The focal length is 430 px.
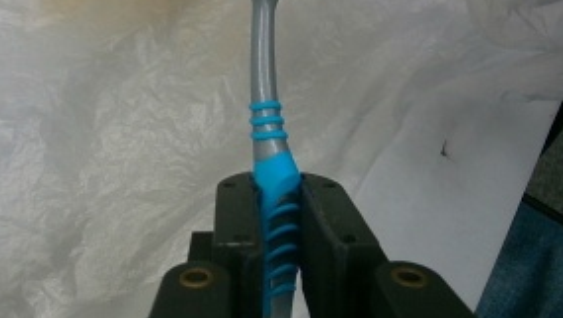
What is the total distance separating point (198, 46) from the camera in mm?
233

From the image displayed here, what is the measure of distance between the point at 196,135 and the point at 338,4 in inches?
4.71

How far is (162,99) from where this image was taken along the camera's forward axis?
21.7 cm

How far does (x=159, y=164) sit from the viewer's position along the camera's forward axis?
0.20 metres

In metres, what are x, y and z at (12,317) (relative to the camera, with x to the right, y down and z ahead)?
(-0.112, 0.066, 0.165)

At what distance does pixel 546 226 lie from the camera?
0.952ft

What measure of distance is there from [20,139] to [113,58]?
62 mm

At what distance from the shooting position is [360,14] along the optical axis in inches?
10.30

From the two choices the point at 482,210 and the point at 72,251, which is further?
the point at 482,210

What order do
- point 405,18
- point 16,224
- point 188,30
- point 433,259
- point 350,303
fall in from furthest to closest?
1. point 405,18
2. point 188,30
3. point 433,259
4. point 16,224
5. point 350,303

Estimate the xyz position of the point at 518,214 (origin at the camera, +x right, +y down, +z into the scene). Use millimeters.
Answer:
(153, 36, 291)

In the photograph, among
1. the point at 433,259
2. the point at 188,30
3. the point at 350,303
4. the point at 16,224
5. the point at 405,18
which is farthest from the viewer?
the point at 405,18

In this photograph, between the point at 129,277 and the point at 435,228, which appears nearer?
the point at 129,277

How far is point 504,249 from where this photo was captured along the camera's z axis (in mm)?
267

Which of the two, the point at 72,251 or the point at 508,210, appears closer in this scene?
the point at 72,251

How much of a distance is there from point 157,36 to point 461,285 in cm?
20.0

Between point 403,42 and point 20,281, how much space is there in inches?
9.26

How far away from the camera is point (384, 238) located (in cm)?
21.2

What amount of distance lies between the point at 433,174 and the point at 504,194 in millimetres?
39

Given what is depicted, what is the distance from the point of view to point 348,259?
73 millimetres

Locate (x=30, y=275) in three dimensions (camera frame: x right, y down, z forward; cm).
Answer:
(-10.8, 5.0, 17.2)

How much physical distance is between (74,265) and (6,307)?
3.1 centimetres

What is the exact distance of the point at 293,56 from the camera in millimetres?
241
